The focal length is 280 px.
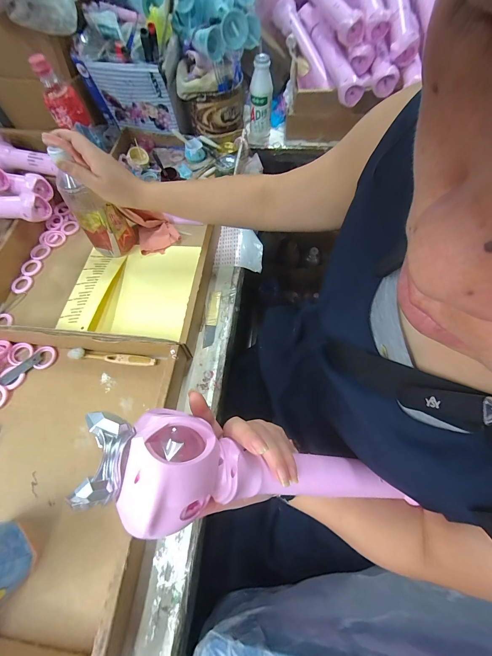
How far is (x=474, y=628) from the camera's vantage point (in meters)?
0.356

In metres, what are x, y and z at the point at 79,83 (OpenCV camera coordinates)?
(-0.335, -0.493, 0.563)

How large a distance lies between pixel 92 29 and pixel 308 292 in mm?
1033

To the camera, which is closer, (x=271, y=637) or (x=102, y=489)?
(x=102, y=489)

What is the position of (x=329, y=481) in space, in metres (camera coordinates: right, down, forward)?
(0.082, 0.150, 0.274)

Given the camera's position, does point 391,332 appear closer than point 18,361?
Yes

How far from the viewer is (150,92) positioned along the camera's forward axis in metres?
0.559

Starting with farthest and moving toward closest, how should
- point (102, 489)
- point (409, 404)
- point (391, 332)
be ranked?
1. point (391, 332)
2. point (409, 404)
3. point (102, 489)

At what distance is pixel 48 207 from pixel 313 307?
0.517 metres

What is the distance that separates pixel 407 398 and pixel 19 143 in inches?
36.76

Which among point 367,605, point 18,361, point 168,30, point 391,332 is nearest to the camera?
point 391,332

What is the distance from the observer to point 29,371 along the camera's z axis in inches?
17.01

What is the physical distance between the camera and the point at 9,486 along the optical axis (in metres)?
0.362

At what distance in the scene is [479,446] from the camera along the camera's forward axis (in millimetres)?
192

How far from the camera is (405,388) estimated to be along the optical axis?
9.16 inches

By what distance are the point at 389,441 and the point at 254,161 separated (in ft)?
2.044

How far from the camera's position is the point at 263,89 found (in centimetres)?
60.7

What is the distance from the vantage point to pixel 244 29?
526mm

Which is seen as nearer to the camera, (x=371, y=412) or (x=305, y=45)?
(x=371, y=412)

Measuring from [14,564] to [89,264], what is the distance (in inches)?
17.08

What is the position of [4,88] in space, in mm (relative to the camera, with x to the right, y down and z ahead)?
(-502, -497, 581)

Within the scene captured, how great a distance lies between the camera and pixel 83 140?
37.4 centimetres

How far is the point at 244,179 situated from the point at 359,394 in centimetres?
33.8
